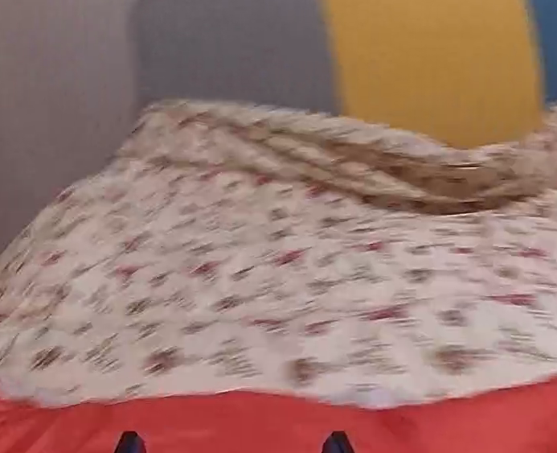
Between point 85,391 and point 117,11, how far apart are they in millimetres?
1153

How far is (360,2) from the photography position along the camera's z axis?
83.9cm

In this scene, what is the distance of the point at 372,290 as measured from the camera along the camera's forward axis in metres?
0.452

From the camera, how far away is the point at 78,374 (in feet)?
1.049

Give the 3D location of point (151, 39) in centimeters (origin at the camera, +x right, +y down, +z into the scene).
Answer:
(-24.0, -38.2, 92.2)

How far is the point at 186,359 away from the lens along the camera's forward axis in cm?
32.1

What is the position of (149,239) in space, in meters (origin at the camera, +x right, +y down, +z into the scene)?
(-0.170, 0.015, 0.647)

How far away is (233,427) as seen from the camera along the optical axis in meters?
0.183

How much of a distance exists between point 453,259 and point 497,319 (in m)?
0.185

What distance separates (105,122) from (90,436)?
1.270 metres

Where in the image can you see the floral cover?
(389, 286)

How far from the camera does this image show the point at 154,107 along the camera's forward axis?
0.934 meters

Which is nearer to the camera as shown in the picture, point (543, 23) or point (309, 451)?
point (309, 451)

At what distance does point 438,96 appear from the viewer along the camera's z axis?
32.90 inches

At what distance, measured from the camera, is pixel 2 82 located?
4.287 feet

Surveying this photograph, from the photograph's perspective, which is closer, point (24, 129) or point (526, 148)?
point (526, 148)

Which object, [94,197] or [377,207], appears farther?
[377,207]

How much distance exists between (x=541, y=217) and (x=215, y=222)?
459 mm
